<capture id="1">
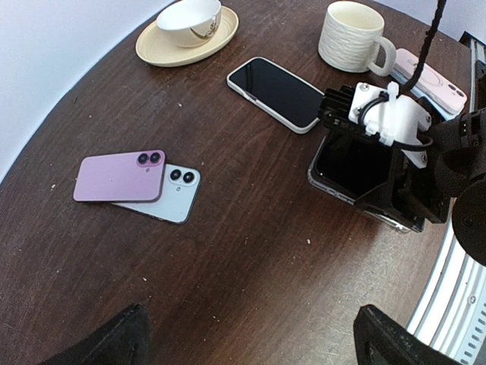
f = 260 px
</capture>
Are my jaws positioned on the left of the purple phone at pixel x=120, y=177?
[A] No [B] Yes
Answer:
A
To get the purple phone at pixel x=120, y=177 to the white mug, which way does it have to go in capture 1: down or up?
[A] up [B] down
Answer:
A
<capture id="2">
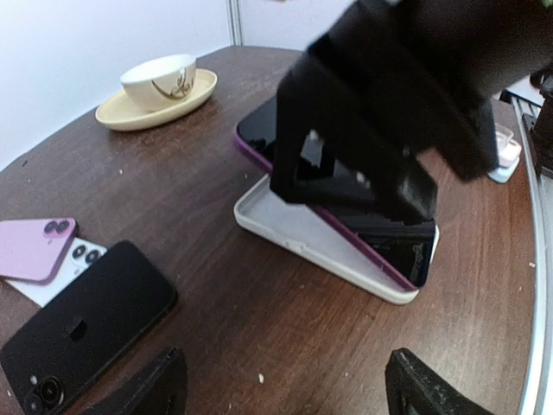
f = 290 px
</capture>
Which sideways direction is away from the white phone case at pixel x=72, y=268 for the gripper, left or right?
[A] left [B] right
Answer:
B
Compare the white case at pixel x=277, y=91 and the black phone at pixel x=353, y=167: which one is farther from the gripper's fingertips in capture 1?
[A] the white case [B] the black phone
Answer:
A
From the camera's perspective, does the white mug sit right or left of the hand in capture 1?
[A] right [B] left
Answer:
A
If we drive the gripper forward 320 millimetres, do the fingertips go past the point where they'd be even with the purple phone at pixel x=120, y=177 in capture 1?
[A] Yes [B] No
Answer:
A
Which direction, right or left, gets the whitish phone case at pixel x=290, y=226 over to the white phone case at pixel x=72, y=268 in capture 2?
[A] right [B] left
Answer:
B
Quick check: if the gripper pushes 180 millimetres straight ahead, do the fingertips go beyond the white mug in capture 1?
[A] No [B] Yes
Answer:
A
